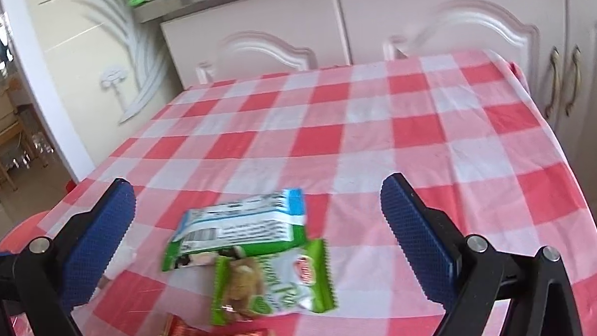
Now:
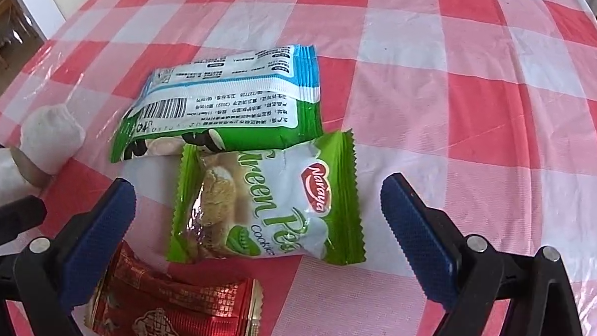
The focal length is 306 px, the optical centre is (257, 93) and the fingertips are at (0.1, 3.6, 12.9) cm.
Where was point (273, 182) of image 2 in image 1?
[278, 270]
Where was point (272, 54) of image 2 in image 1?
[273, 196]
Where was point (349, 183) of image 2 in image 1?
[324, 266]
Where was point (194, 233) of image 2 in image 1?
[229, 307]
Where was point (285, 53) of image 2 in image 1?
[281, 195]
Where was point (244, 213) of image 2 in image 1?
[261, 289]
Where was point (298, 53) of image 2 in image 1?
[291, 194]
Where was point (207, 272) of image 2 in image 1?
[239, 328]
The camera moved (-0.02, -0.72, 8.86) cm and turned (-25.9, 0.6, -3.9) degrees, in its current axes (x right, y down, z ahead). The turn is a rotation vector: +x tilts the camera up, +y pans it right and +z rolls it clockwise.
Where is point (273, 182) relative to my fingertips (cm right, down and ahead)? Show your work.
In image 1: (278, 270)
Lens distortion: too large to triangulate
Depth by eye ≈ 11.5 cm
Right of the camera ≈ 0.6 cm
Down from the camera ≈ 3.5 cm
From the fingertips = (right, down, depth) - fingertips = (0.6, 3.5, 11.5) - (0.1, 3.6, 12.9) = (0.5, -0.1, -1.4) cm
Would the fingertips close on that exact spot? yes
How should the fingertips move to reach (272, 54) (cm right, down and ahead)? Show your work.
In image 1: (273, 196)
Lens distortion: small
Without the rotation = (273, 196) rotated by (25.9, -0.6, 3.9) degrees = (267, 55)
Shift in x = 267 - 272 = -5 px, too small to triangulate
Depth by eye ≈ 17.4 cm
Right of the camera = (x - centre x) × depth / focal length = (272 - 257) × 17.4 / 306 = 0.9 cm
Down from the camera = (y - centre y) × depth / focal length = (54 - 93) × 17.4 / 306 = -2.2 cm
From the fingertips = (right, down, depth) - fingertips = (0.9, -2.2, 17.4) - (0.1, 3.6, 12.9) = (0.8, -5.8, 4.5) cm
Would the fingertips close on that exact spot? no
